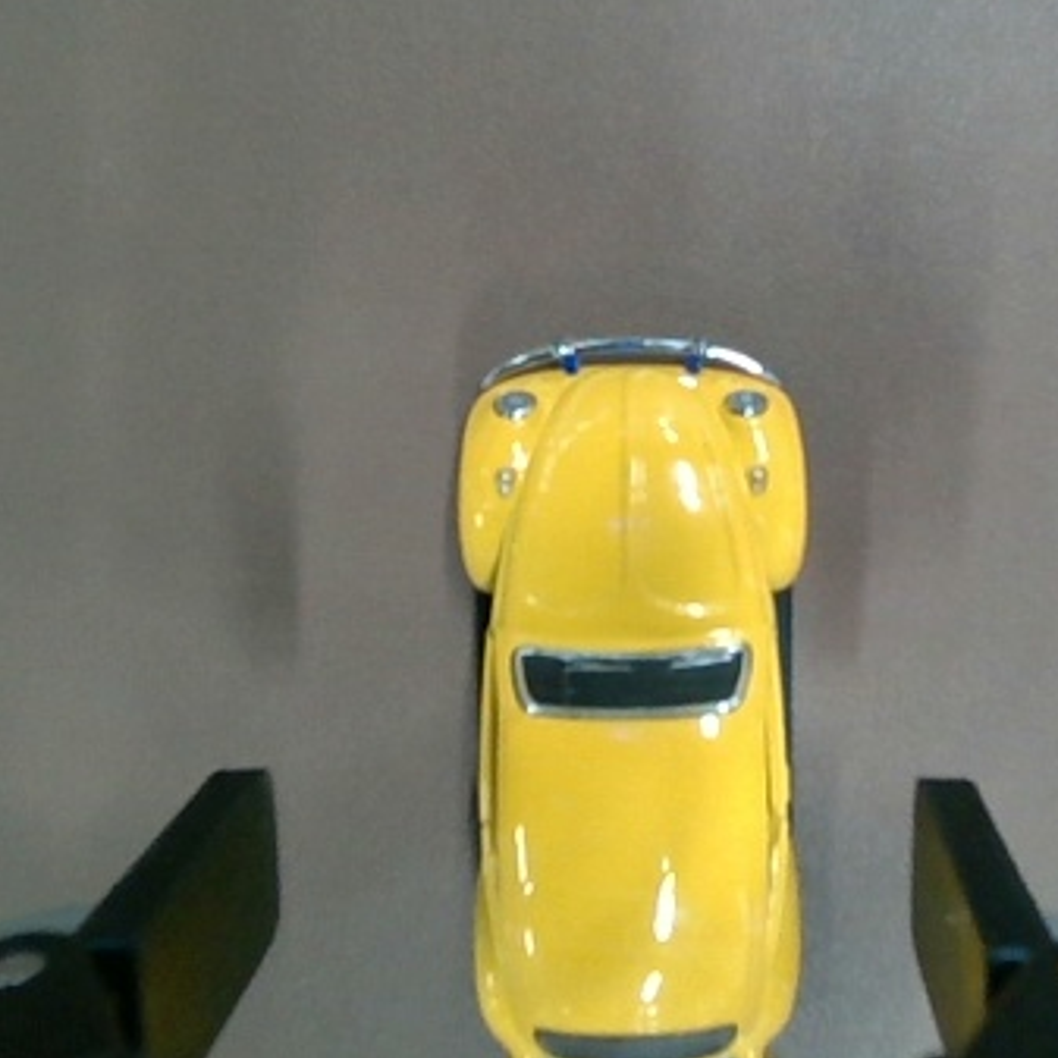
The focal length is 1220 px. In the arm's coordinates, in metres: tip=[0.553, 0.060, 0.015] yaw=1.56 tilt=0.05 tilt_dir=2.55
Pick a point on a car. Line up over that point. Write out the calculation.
Car: pixel (632, 682)
Spot straight below the gripper: (605, 814)
Gap right in the image ~ 0.004 m
Gap up in the image ~ 0.022 m
Image right, in the arm's axes = (cos(yaw), sin(yaw)) = (cos(1.56), sin(1.56)) = (0.011, 1.000)
Image up, in the arm's axes = (-sin(yaw), cos(yaw)) = (-1.000, 0.011)
Move = gap right * image right + gap up * image up = 0.004 * (0.011, 1.000) + 0.022 * (-1.000, 0.011) = (-0.022, 0.004) m
Target = tip + move = (0.553, 0.060) + (-0.022, 0.004) = (0.531, 0.064) m
Distance to move = sqrt((-0.022)**2 + 0.004**2) = 0.022 m
Lined up before moving (within 0.02 m)? 0.022 >= 0.02, so no
